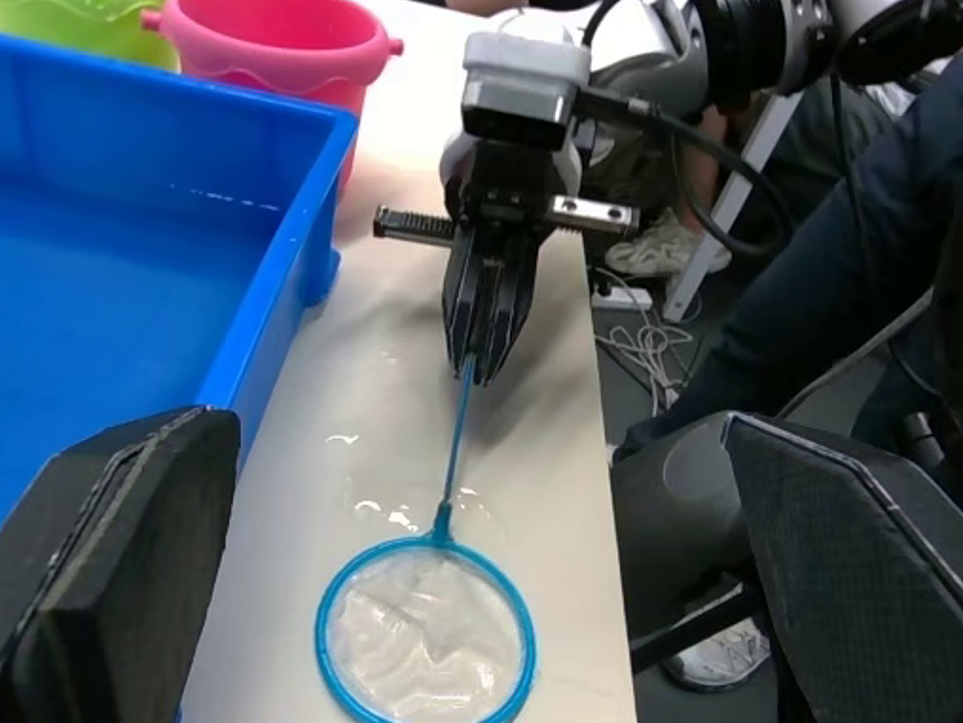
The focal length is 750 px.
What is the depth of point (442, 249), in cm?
40.5
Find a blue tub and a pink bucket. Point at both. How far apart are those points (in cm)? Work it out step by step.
Blue tub: pixel (16, 200), depth ≈ 34.8 cm
Pink bucket: pixel (237, 42), depth ≈ 34.0 cm
Gap in the image plane ≈ 12.7 cm
Depth gap = 34.8 - 34.0 = 0.8 cm
Total distance = √(gap in the image plane² + depth gap²) = √(12.7² + 0.8²) = 12.7 cm
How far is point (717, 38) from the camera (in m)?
0.346
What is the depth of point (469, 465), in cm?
30.3
